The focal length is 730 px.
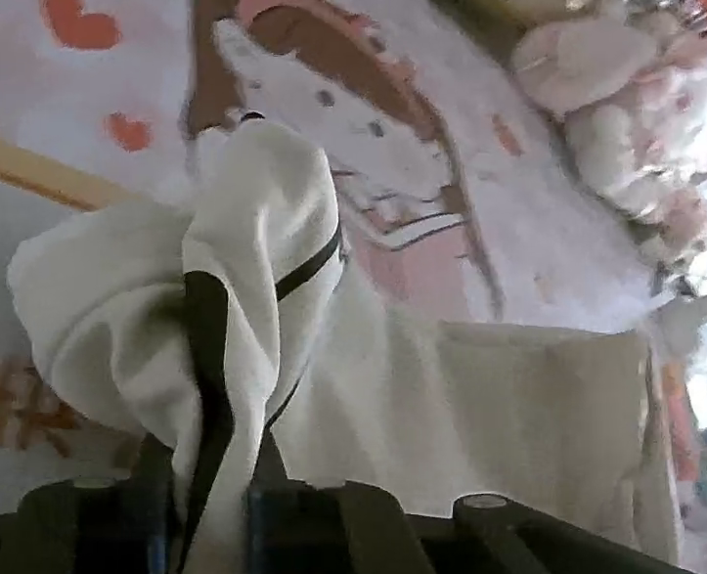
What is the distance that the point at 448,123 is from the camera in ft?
1.491

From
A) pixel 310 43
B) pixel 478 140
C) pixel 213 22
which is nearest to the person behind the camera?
pixel 213 22

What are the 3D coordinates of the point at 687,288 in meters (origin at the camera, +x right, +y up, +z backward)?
(0.373, -0.004, -0.751)

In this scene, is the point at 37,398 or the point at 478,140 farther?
the point at 478,140

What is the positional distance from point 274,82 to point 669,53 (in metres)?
0.439

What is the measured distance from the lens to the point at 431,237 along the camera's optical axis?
0.366 meters

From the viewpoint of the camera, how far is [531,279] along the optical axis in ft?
1.459

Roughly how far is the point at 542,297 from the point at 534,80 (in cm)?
25.2

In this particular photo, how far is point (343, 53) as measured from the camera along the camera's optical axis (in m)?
0.390

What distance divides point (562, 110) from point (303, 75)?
1.147ft

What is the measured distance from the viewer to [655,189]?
2.102ft

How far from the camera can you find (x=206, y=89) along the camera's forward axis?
0.918 feet

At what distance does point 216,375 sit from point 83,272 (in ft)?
0.123

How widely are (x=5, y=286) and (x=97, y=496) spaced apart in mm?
103

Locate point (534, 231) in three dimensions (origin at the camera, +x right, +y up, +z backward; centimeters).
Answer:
(12.4, 3.7, -48.6)

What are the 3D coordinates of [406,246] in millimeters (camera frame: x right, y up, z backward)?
(25, 19, -342)

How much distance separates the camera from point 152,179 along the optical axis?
23.4 centimetres

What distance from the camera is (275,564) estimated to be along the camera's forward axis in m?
0.096

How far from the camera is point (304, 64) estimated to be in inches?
13.76

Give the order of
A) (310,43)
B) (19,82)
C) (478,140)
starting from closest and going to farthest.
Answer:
(19,82)
(310,43)
(478,140)

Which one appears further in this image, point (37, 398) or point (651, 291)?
point (651, 291)

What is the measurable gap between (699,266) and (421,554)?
0.746 meters

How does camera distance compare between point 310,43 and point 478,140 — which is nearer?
point 310,43
